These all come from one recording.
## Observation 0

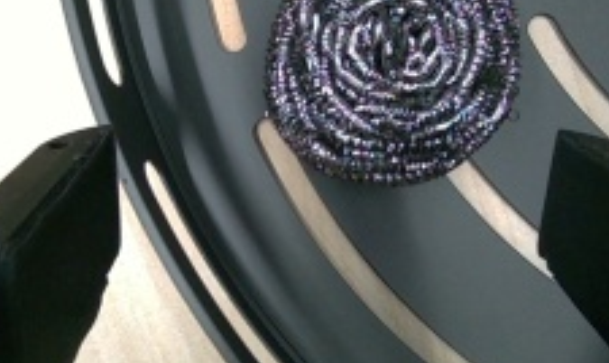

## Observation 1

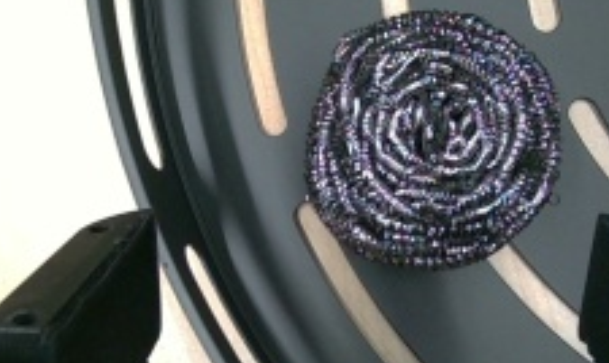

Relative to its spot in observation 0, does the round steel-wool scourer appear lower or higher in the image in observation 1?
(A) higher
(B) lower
B
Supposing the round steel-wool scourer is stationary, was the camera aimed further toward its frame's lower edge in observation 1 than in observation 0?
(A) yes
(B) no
B
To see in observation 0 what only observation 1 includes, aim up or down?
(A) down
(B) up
B
